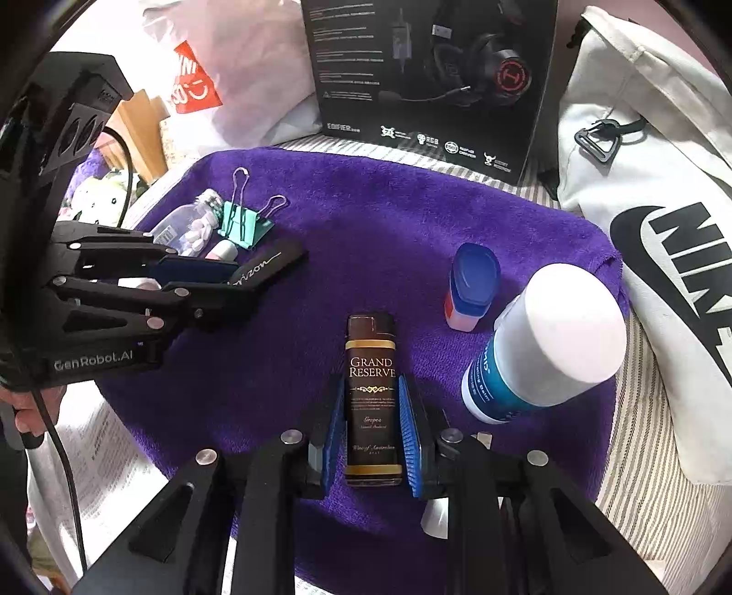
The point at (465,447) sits 0.07m from the camera.
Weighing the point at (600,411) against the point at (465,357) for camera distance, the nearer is the point at (600,411).
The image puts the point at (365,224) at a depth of 0.18m.
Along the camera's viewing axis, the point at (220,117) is 0.20m out.
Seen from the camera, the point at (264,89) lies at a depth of 0.19m.
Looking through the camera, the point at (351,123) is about 0.24m away.
